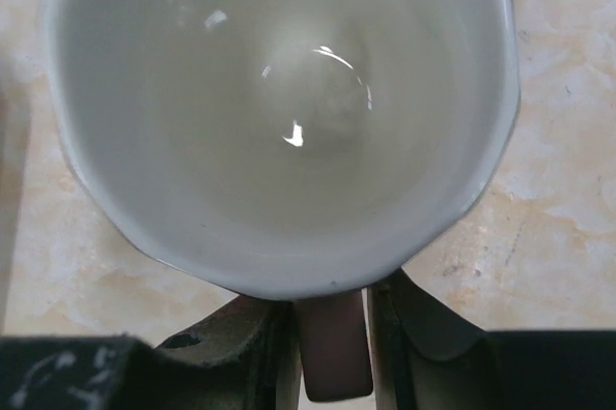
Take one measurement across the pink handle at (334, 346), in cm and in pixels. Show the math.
Physical span ≈ 1.5 cm
Edges: (300, 351), (366, 343)
Span in pixels = √((366 − 300)² + (351 − 343)²) = 66 px
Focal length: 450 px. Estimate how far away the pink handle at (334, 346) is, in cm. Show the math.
Distance = focal length × physical span ÷ span in pixels = 450 × 1.5 ÷ 66 = 10.2 cm
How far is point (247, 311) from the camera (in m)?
0.089
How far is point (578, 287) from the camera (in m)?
0.206
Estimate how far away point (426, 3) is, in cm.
9.7
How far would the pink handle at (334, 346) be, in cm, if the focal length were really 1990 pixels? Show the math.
Distance = focal length × physical span ÷ span in pixels = 1990 × 1.5 ÷ 66 = 45.2 cm
